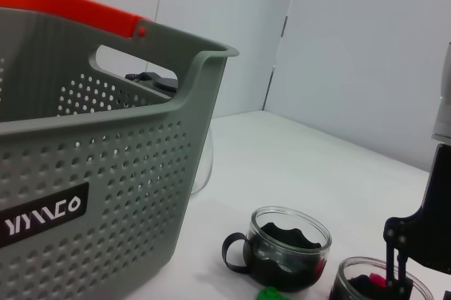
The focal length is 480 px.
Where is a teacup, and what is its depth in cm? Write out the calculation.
Position in the image: (288, 247)
Edge pixels: (247, 232), (323, 268)
Size in pixels = sqrt((323 - 247)^2 + (268 - 232)^2) = 84 px
Physical size: about 7.2 cm
Distance from the camera = focal length * physical size / size in pixels = 480 * 7.2 / 84 = 41.1 cm
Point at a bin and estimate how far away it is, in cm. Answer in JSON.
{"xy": [77, 181], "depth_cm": 27.4}
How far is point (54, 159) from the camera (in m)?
0.254
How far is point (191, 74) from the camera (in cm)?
32.9
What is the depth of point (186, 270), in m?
0.423
